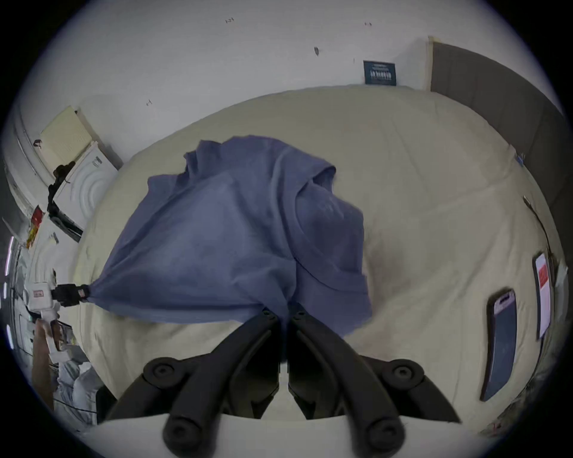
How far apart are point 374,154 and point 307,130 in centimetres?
15.5

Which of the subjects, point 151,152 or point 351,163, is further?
point 151,152

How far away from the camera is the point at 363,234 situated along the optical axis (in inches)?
6.76

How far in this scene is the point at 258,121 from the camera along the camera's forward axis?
416 mm

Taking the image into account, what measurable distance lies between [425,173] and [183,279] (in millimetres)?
368

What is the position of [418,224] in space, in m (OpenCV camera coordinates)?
(0.156, -0.006, 0.161)

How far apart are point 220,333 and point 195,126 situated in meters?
0.83

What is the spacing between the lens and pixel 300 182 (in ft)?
0.69

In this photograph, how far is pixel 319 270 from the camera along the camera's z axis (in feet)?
0.51

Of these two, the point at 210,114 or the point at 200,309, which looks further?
the point at 210,114

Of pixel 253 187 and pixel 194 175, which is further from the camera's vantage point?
pixel 194 175

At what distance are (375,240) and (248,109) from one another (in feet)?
2.12

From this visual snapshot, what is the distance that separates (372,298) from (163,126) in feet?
4.22

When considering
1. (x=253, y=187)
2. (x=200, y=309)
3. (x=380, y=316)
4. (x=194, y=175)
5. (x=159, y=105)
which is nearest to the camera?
(x=380, y=316)

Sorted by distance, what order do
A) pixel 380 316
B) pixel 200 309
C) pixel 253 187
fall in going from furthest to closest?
pixel 253 187
pixel 200 309
pixel 380 316

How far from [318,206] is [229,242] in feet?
0.36

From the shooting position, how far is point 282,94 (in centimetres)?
57.5

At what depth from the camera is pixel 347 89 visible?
49.4 cm

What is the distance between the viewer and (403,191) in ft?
0.61

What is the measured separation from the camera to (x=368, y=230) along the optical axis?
6.87 inches

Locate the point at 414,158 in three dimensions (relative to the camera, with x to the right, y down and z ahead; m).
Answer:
(0.210, -0.117, 0.211)

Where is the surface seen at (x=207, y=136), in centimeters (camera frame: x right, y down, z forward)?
(-25.2, -29.7, 45.4)

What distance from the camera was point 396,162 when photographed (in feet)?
0.71
